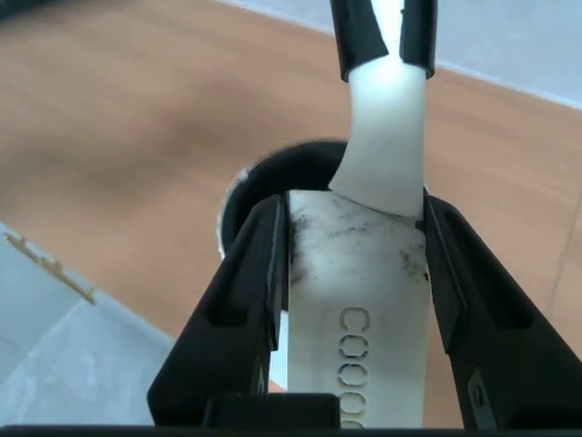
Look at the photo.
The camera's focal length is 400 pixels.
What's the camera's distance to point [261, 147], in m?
0.640 metres.
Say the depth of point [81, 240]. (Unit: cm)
55.2 centimetres.
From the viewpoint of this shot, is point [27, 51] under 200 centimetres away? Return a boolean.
True
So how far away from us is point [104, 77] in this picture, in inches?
31.9 inches.
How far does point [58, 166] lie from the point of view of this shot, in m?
0.651 metres.
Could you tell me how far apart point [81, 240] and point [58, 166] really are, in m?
0.170 metres.
